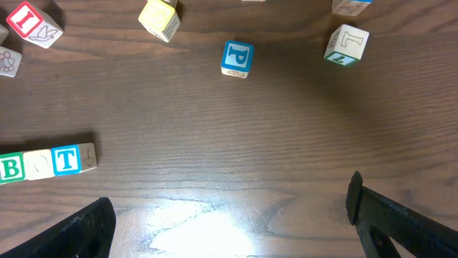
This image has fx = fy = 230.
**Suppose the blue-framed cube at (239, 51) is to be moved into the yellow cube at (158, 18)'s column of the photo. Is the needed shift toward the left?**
yes

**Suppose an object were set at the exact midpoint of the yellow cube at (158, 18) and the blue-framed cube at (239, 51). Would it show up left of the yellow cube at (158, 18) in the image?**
no

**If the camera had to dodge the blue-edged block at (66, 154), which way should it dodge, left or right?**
right

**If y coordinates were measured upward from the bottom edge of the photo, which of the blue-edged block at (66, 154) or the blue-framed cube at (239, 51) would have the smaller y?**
the blue-edged block

